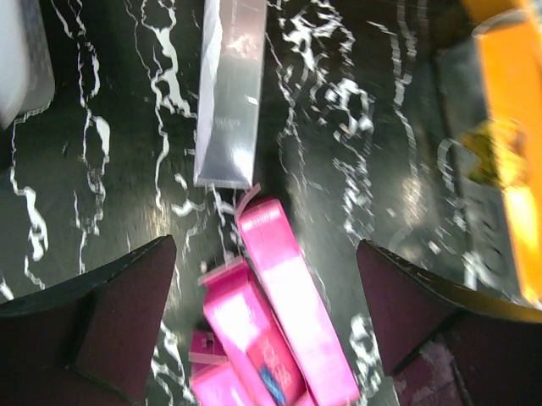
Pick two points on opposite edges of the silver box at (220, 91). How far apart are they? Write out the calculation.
True span ≈ 3.6 cm
Edge pixels: (199, 90), (259, 94)
Span in pixels = sqrt((259 - 199)^2 + (94 - 90)^2) = 60 px
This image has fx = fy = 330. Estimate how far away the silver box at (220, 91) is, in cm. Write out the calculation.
Depth = focal length * true span / span in pixels = 330 * 3.6 / 60 = 19.8 cm
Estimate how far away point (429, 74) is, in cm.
25.4
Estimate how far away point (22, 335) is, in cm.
5.7
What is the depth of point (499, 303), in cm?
8.1
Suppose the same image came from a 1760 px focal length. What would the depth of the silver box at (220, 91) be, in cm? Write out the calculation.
Depth = focal length * true span / span in pixels = 1760 * 3.6 / 60 = 105.6 cm
